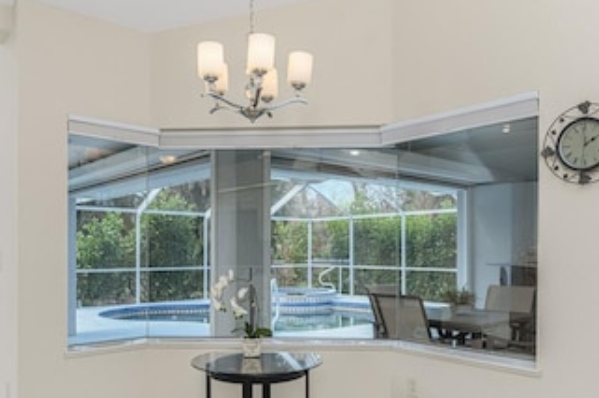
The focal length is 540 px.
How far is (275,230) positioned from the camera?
12.3ft

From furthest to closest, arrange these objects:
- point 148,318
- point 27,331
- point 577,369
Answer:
point 148,318, point 27,331, point 577,369

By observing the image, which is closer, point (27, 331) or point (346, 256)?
point (27, 331)

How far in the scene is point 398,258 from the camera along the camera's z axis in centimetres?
355

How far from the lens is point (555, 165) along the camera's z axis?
2676 millimetres

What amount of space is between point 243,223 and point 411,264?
118cm

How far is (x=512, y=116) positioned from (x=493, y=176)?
38cm

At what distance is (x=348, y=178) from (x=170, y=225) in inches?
50.0

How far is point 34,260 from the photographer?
314 cm

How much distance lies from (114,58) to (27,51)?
0.53 meters

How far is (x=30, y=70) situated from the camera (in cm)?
321

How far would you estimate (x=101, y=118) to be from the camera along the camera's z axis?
346 centimetres

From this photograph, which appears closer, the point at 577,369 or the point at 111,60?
the point at 577,369

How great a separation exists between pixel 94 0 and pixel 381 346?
2.75 metres

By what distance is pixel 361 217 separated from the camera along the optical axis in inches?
145

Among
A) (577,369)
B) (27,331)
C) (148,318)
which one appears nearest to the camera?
(577,369)

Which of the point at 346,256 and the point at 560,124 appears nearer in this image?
the point at 560,124

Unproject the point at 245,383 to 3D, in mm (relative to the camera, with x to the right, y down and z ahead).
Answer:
(-282, 967, 2733)

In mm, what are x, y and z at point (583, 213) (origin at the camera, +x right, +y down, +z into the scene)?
(1342, 79, 2574)

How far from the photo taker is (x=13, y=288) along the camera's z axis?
3.11 metres

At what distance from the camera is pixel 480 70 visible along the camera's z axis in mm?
3046

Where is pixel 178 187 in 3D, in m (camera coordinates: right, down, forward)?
(-0.85, -0.07, 3.77)

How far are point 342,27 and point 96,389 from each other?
278cm
